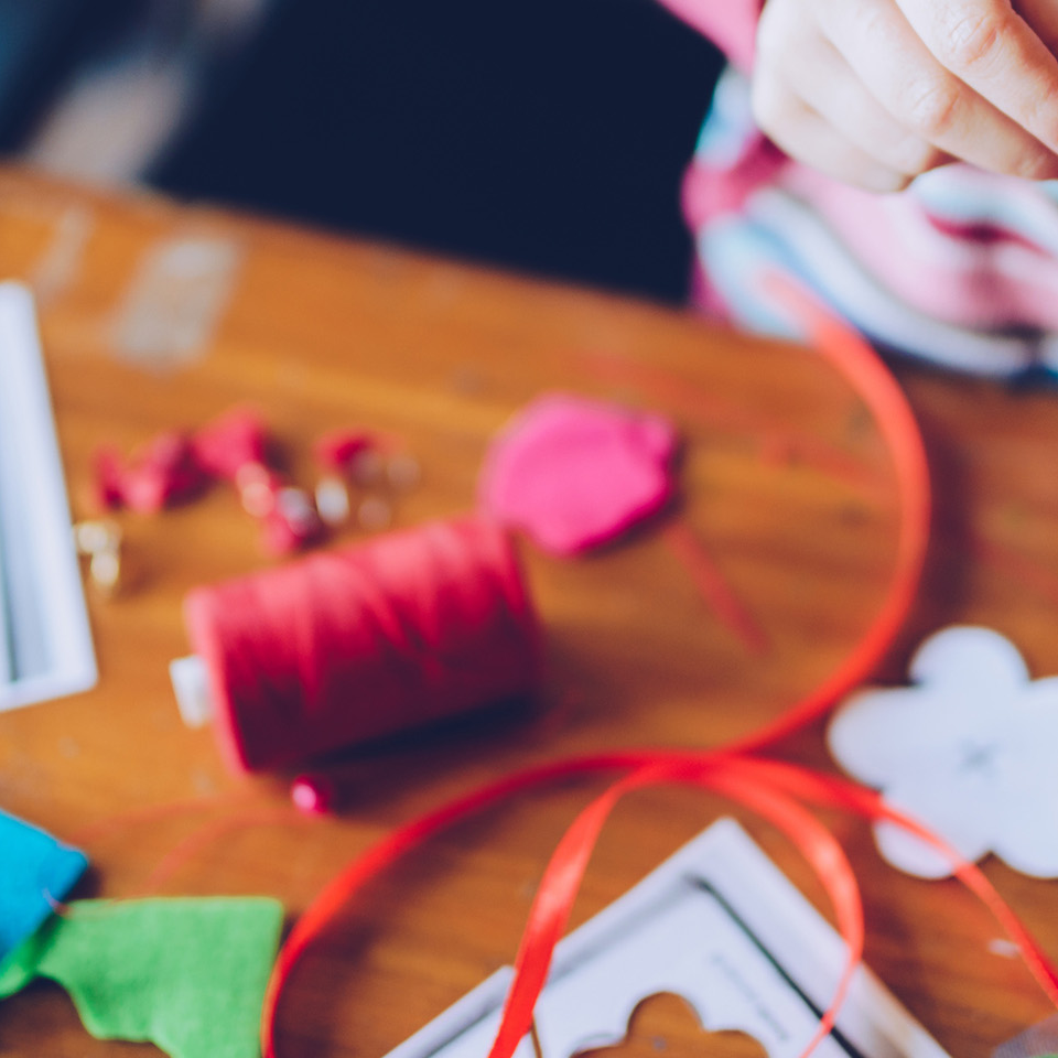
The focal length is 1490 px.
- Range to the red thread at pixel (365, 641)? Measure in cm. Just the number.
= 28.7
- How far away does the white flower shape at pixel (985, 756) sit from the point where this was shot? Measure in cm. Just the number.
= 29.7
- Let me know the depth of the pink felt shape at pixel (576, 473). Measure in cm. Just the number.
= 32.4
- What's the depth to the point at (958, 887)? Measure in cm. Just the number.
= 28.5
